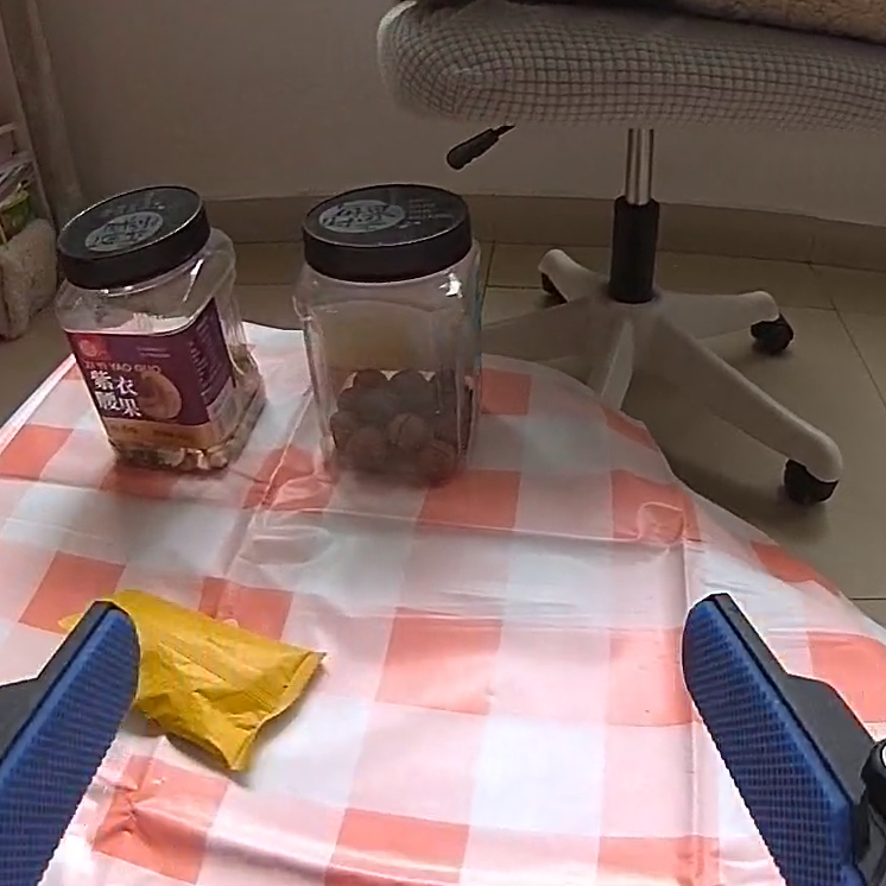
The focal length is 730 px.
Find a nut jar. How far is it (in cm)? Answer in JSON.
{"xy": [392, 341], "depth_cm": 39.0}
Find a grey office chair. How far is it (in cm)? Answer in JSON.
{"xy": [665, 68], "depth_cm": 39.0}
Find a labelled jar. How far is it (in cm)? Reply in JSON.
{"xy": [160, 341], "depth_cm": 40.0}
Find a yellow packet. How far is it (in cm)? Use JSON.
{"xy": [214, 679], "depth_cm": 33.0}
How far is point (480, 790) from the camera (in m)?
0.29
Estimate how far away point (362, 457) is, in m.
0.45
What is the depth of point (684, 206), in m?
1.20
